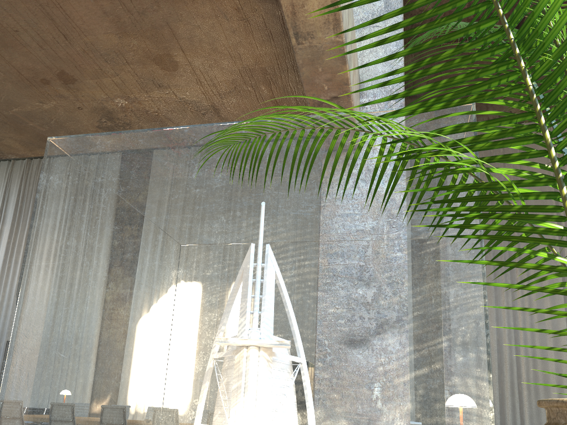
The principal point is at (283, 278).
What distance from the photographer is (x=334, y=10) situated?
413 mm

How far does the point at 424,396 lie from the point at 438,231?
65.1ft

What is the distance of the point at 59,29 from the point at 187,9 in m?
1.08

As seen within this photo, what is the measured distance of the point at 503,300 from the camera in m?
11.6

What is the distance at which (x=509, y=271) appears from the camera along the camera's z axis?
1187 cm

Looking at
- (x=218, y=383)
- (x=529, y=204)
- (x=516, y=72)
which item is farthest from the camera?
(x=218, y=383)

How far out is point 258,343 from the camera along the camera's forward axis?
121ft

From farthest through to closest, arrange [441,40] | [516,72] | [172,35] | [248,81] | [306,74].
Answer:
[248,81], [172,35], [306,74], [441,40], [516,72]

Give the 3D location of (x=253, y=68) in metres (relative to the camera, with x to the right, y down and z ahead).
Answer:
(-0.25, -1.77, 4.10)

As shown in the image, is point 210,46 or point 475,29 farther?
point 210,46

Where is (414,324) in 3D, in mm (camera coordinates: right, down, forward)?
(16368, 5790, 60821)

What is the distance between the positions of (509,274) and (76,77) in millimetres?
10646

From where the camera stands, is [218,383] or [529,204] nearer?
[529,204]

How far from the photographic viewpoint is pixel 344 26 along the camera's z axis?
9.78 ft

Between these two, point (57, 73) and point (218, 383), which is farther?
point (218, 383)

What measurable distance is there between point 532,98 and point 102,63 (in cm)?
451

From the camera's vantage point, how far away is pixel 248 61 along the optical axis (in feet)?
13.2

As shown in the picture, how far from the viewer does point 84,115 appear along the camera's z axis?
491 centimetres

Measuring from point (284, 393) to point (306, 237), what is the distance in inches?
1223

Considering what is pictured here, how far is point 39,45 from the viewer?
156 inches

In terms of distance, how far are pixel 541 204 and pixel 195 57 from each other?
10.8 metres

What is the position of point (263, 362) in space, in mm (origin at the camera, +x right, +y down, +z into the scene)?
(-1510, 6317, 36363)

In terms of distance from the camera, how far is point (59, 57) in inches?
161
